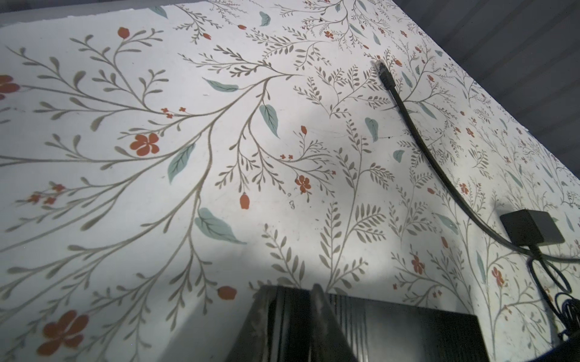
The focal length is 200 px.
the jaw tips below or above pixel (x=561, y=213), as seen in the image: below
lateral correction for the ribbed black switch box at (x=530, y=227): right
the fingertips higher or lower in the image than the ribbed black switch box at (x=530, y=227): lower
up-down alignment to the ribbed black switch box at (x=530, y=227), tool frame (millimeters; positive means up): -54
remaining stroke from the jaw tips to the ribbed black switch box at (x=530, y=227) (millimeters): 112
